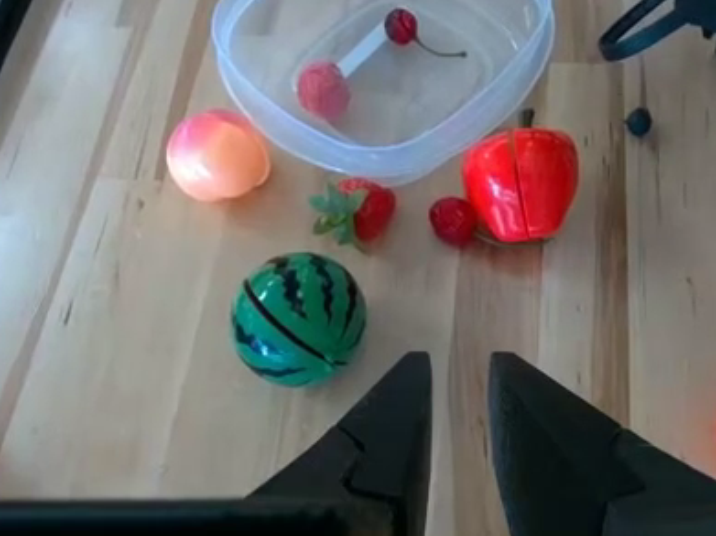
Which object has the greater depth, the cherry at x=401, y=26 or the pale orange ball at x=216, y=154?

The cherry.

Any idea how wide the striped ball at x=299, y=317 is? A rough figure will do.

2 inches.

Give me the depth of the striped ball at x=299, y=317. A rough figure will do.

10 inches.

